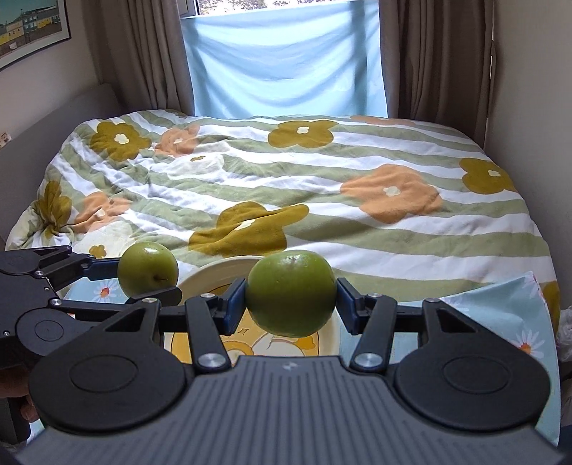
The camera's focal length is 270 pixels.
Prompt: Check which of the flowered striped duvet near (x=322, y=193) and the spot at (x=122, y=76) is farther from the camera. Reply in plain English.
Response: From the camera's viewpoint, the farther of the flowered striped duvet near (x=322, y=193) and the spot at (x=122, y=76) is the spot at (x=122, y=76).

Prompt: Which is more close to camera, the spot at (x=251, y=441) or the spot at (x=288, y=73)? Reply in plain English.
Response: Of the spot at (x=251, y=441) and the spot at (x=288, y=73), the one in front from the camera's view is the spot at (x=251, y=441).

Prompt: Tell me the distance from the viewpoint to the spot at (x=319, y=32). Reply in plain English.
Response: Along the camera's viewing axis, the spot at (x=319, y=32) is 43.6 inches out.

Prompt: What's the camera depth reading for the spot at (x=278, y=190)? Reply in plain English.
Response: The camera is separated from the spot at (x=278, y=190) by 30.2 inches.

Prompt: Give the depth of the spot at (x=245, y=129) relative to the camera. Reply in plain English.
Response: The spot at (x=245, y=129) is at a depth of 41.9 inches.

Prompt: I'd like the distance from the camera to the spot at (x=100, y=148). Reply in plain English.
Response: From the viewpoint of this photo, the spot at (x=100, y=148) is 37.5 inches away.

